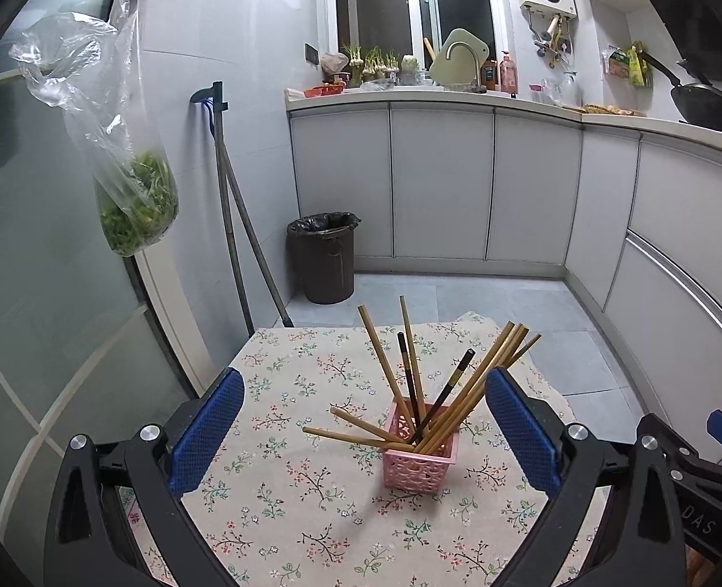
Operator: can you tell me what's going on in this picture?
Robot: a robot gripper with blue pads is over a table with a floral cloth and a small holder full of sticks, in a kitchen with grey cabinets, a trash bin and a hanging bag of greens.
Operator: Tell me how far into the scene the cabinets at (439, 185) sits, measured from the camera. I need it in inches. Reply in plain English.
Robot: That's 42.6 in.
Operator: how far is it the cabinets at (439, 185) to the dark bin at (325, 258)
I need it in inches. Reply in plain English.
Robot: It's about 20.5 in.
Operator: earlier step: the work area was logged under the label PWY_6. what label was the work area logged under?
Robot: it was logged under PWY_6.
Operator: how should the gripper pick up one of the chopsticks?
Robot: pinch one gently and lift along its length
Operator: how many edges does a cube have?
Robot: a cube has 12 edges.
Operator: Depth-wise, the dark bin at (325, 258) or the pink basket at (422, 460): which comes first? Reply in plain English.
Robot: The pink basket, it seems.
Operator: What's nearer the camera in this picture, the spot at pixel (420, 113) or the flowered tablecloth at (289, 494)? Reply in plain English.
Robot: The flowered tablecloth at (289, 494), by the look of it.
